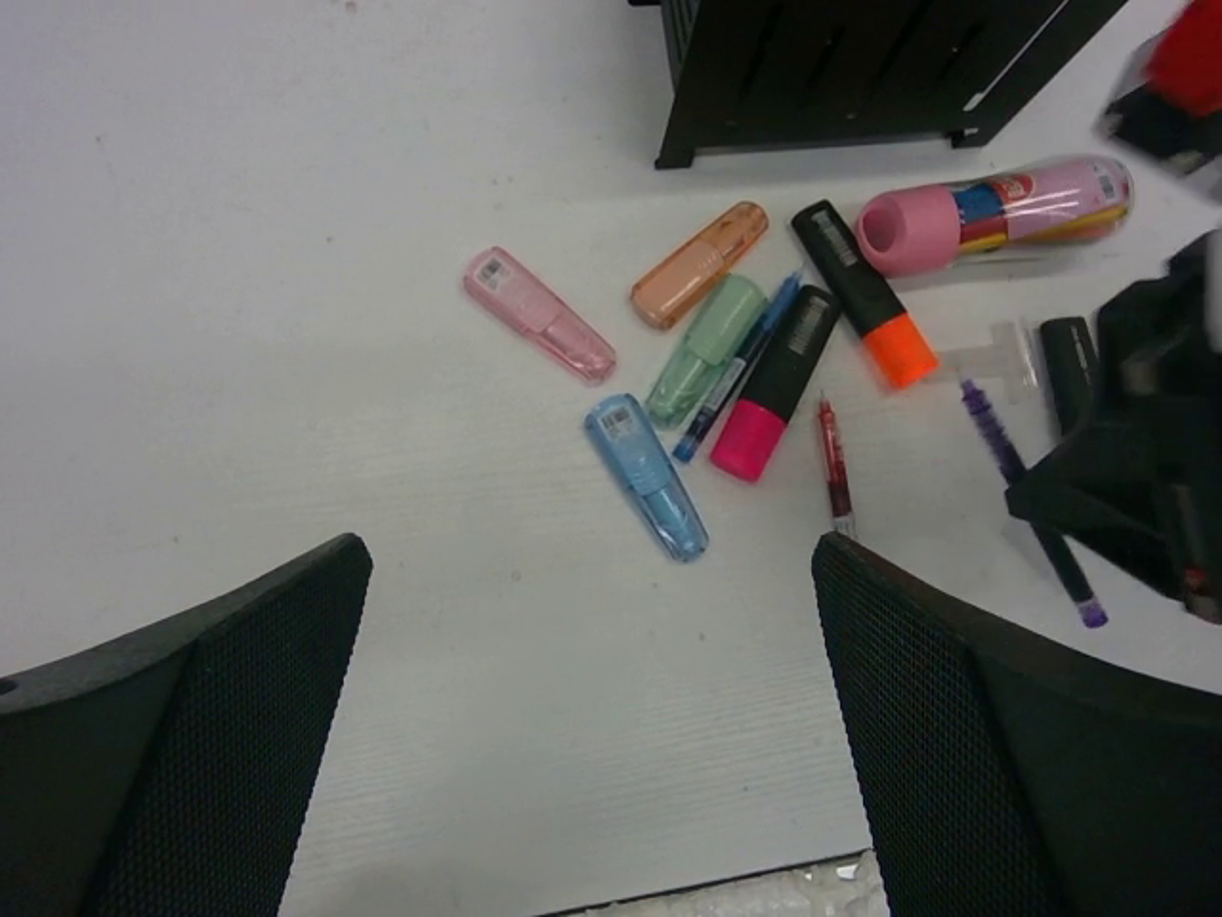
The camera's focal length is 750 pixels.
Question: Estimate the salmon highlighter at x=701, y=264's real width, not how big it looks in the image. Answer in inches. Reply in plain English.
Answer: About 1.0 in, judging by the image.

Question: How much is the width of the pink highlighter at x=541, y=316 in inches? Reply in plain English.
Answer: Around 1.0 in, I'd say.

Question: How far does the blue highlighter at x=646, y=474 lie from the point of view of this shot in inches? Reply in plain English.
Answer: It's 13.7 in away.

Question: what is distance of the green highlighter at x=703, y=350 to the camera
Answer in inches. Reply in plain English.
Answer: I'd estimate 14.2 in.

